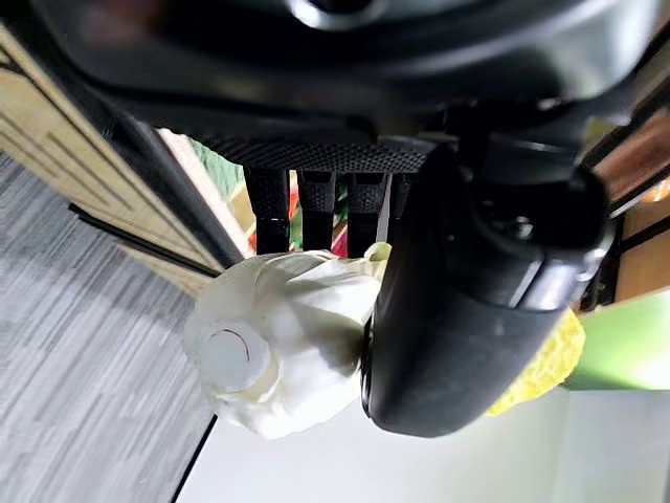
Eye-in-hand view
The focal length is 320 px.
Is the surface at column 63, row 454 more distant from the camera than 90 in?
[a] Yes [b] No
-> [b] No
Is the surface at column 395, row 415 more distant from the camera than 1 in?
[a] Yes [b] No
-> [a] Yes
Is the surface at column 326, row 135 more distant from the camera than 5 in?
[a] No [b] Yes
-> [a] No
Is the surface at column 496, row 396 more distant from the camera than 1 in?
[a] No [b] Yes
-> [b] Yes
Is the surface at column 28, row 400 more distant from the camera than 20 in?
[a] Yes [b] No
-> [a] Yes
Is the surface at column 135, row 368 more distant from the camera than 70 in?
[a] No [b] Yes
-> [a] No
